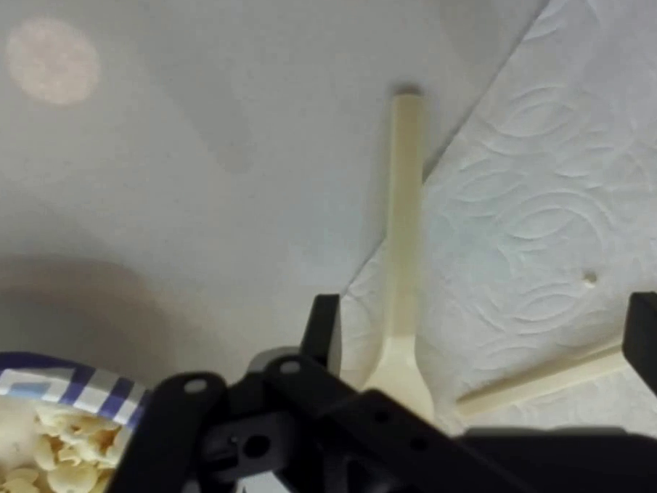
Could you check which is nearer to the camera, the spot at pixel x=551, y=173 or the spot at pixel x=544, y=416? spot at pixel x=551, y=173
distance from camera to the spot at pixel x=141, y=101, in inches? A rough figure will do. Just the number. 6
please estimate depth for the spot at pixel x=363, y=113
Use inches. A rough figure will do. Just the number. 7
